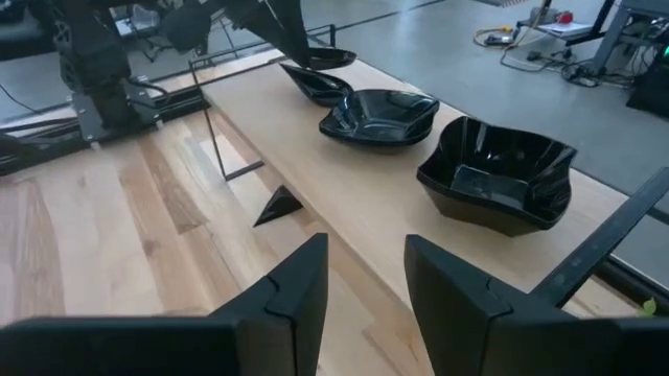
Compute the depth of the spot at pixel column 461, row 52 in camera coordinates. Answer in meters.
about 3.007 m
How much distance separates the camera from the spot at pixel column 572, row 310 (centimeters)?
about 33.7 cm
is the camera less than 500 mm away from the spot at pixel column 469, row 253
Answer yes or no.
yes
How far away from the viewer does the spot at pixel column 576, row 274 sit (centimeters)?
about 19.3 cm
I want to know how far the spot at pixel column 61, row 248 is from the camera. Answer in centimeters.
about 42.1 cm
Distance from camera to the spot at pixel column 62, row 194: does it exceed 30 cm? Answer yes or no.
yes
